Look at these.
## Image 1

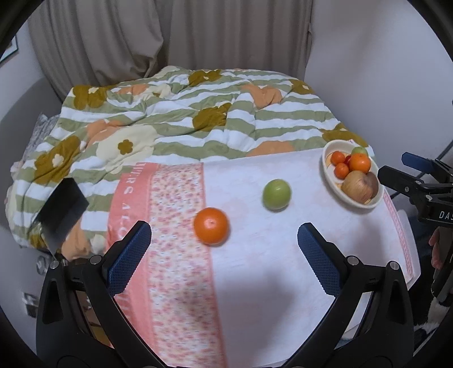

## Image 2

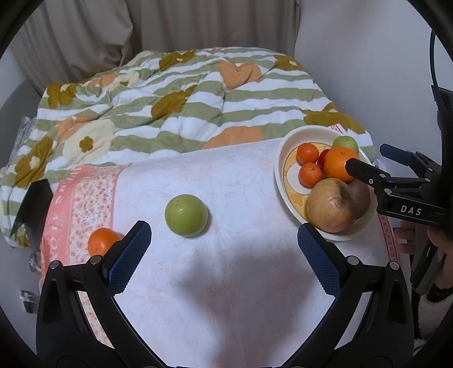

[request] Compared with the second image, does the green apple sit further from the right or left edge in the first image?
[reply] left
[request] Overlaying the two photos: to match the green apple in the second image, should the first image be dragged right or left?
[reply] left
